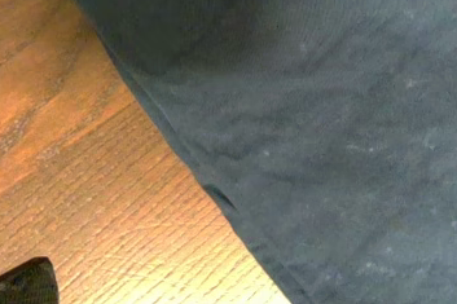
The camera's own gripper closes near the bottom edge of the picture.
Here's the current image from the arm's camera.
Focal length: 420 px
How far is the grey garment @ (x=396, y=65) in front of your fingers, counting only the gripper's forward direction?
13.5 cm
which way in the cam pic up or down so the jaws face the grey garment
up
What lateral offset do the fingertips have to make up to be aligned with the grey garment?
right: 6.8 cm
